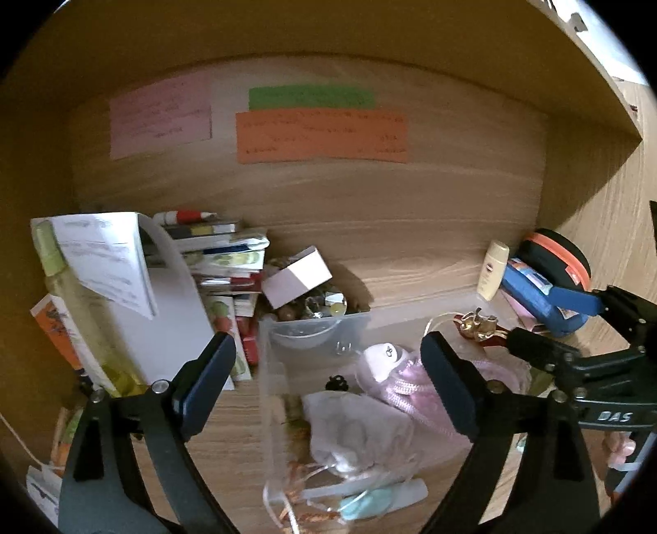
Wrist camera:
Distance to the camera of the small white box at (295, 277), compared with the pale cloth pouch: farther.
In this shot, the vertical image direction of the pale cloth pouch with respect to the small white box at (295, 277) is down.
